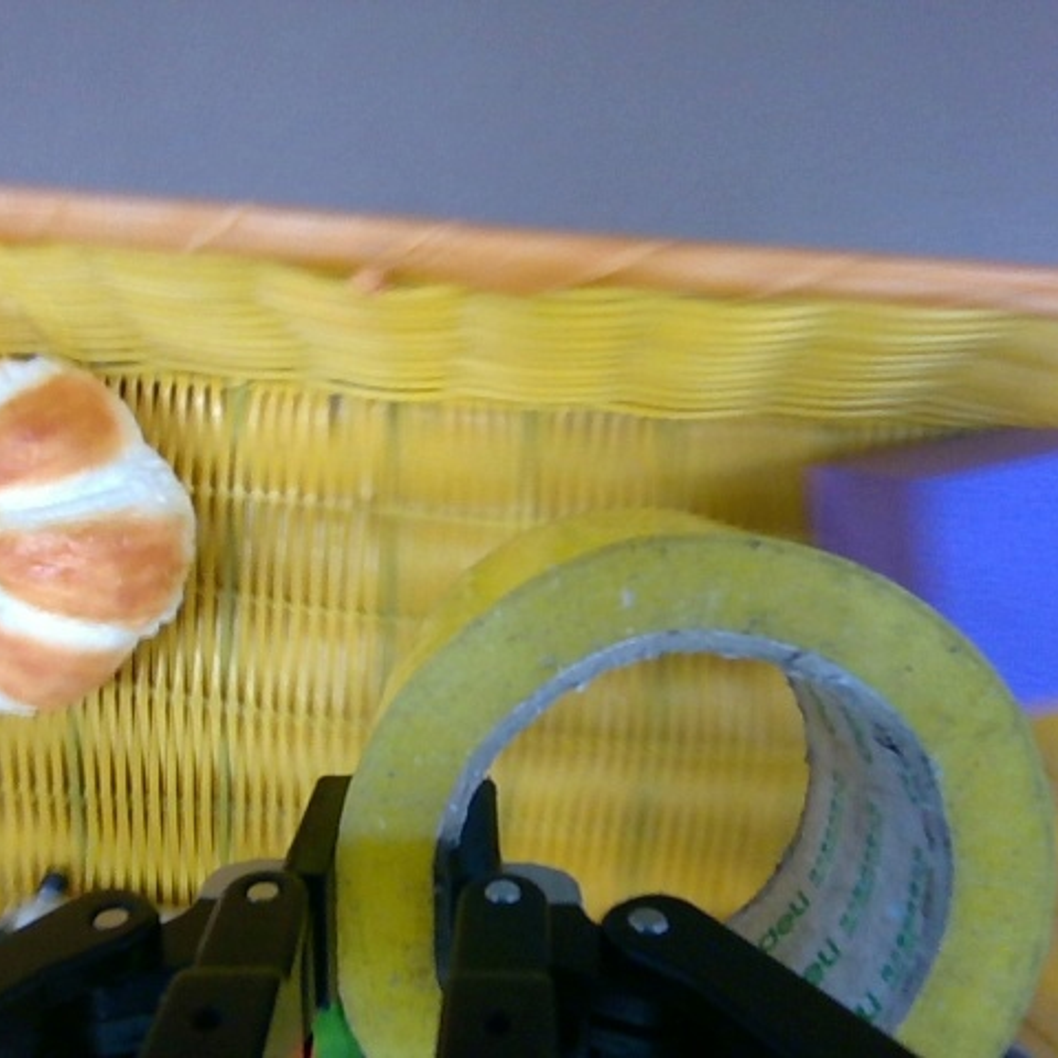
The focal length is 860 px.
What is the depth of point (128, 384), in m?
0.26
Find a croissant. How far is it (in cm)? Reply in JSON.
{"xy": [84, 519], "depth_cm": 21.6}
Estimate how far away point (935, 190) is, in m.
0.25
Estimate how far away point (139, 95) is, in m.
0.24
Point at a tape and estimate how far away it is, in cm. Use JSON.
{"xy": [907, 902], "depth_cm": 14.3}
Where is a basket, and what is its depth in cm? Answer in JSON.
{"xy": [373, 395], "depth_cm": 25.5}
